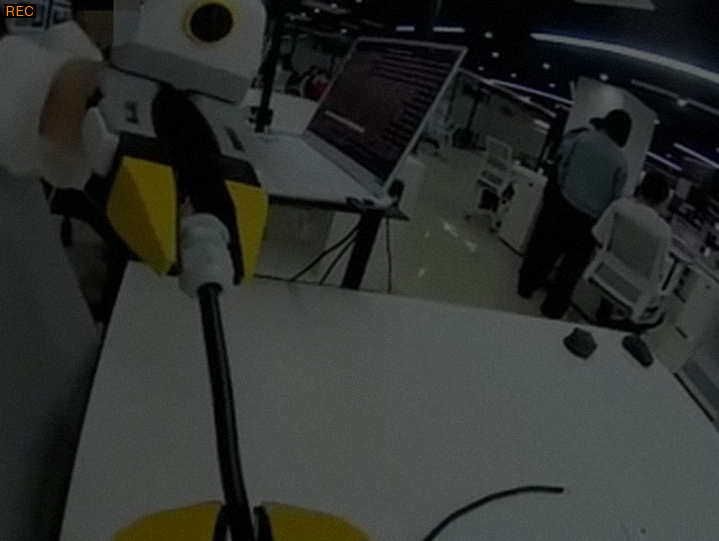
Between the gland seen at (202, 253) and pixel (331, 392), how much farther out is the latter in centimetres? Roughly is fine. 31 cm
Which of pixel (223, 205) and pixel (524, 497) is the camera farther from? pixel (524, 497)
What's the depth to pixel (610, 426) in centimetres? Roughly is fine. 58 cm
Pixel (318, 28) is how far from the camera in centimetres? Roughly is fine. 506 cm
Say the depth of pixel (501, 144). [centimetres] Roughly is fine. 414 cm
